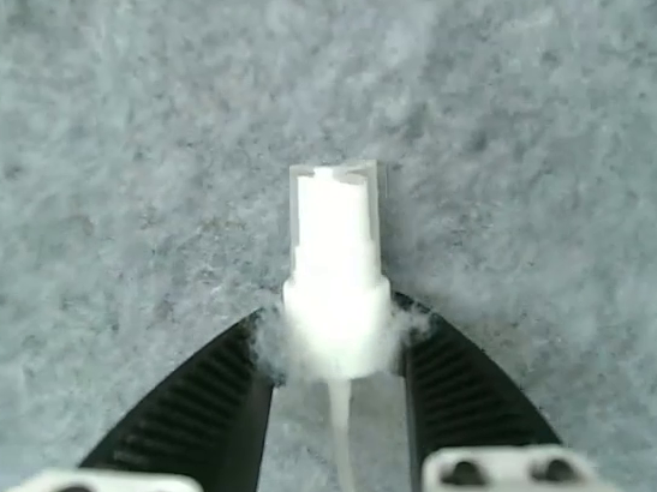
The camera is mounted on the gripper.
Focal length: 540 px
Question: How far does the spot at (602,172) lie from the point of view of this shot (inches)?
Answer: roughly 4.5 in

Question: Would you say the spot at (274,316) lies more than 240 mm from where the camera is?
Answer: nope

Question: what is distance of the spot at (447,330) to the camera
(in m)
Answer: roughly 0.112 m

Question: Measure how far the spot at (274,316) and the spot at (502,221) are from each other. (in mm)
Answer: roughly 54 mm

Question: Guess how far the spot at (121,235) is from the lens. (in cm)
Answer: roughly 12.1 cm

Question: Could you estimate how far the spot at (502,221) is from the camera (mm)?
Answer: roughly 120 mm

